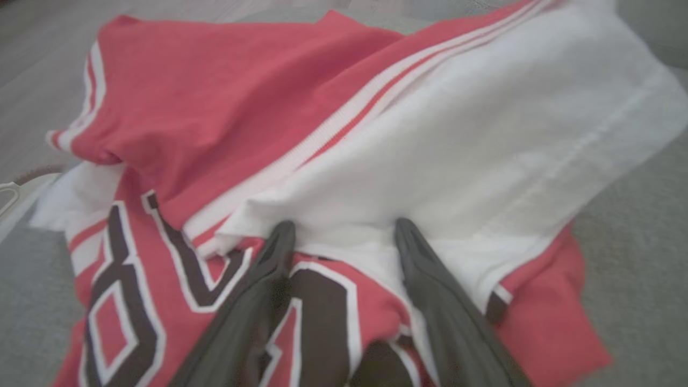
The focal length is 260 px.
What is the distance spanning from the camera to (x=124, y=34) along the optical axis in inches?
4.77

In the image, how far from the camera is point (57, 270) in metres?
0.100

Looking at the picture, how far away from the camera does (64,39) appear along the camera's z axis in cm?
89.0

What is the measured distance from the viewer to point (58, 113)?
2.276 ft
